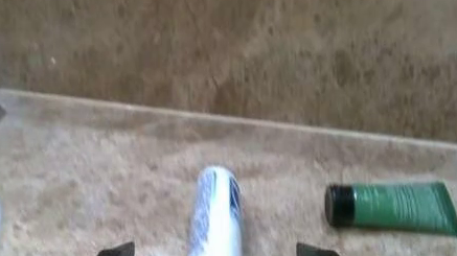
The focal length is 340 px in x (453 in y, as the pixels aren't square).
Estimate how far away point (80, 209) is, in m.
0.32
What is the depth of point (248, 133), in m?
0.39
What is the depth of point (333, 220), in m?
0.27
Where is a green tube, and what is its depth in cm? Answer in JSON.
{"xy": [394, 205], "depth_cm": 26.5}
